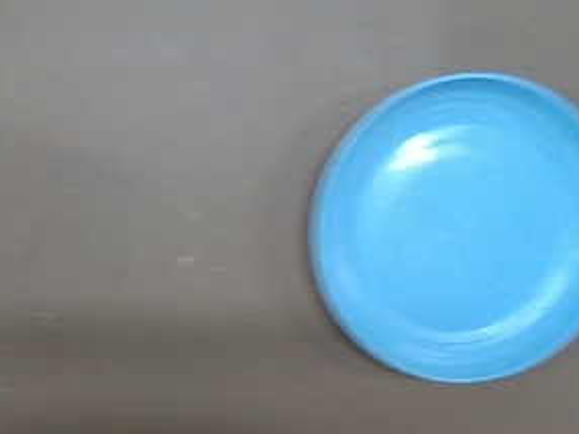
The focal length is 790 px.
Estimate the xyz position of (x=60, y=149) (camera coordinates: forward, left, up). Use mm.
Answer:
(508, 150, 44)

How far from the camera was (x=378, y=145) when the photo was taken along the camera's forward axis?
0.52 meters

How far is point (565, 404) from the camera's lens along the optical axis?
1.854 feet

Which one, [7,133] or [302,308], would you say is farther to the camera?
[302,308]

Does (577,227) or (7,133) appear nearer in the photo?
(7,133)

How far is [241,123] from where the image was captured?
523mm

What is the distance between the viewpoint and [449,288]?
0.54 metres

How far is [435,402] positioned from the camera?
1.813 ft

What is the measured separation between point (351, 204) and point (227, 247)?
0.09 m

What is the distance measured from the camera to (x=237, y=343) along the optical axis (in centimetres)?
53.2

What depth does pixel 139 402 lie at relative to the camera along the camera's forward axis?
0.53 metres

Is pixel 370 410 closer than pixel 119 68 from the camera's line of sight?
No

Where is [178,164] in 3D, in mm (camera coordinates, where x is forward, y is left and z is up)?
(519, 74, 34)

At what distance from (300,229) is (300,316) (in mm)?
59

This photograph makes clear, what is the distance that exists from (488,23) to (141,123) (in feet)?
0.76

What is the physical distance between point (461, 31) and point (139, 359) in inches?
11.86

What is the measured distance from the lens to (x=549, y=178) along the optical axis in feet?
1.78

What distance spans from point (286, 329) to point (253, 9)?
0.690 feet

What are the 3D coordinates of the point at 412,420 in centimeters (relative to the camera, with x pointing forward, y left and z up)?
(55.1, -8.4, -14.2)

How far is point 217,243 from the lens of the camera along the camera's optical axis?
52.6 cm

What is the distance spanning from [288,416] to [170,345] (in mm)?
96
